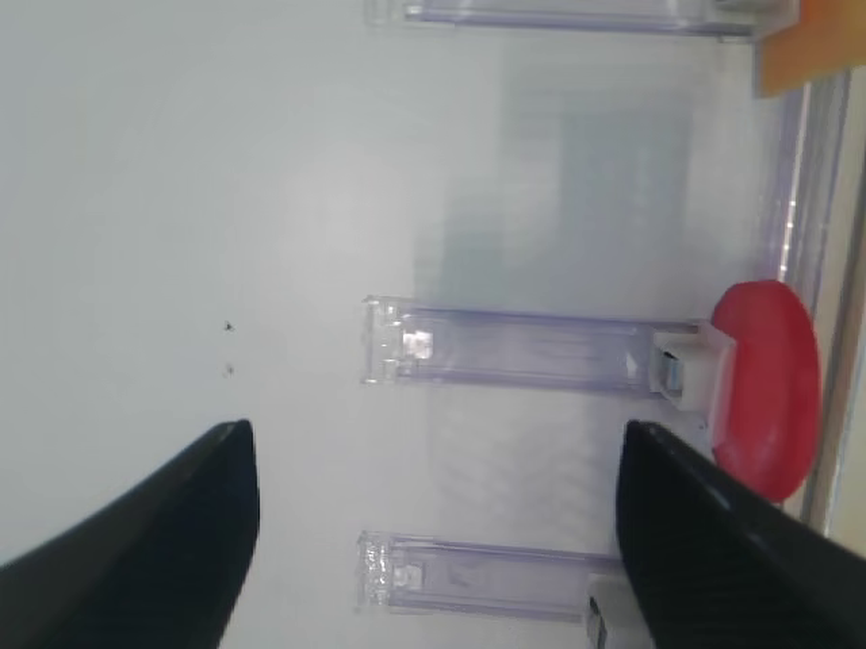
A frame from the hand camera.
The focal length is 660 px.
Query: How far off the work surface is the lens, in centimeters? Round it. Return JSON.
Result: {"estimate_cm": 29}
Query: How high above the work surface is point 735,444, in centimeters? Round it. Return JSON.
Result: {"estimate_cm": 6}
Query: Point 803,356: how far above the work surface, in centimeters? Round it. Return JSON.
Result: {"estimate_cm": 8}
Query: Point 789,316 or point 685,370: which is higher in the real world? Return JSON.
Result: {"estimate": "point 789,316"}
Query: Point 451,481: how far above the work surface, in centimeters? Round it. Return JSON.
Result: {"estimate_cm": 0}
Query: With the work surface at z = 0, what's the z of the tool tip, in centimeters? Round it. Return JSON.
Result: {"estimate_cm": 17}
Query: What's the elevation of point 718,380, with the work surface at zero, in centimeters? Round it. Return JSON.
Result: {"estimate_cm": 6}
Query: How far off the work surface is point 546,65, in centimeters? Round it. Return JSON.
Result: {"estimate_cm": 0}
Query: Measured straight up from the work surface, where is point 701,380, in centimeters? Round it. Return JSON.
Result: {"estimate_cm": 5}
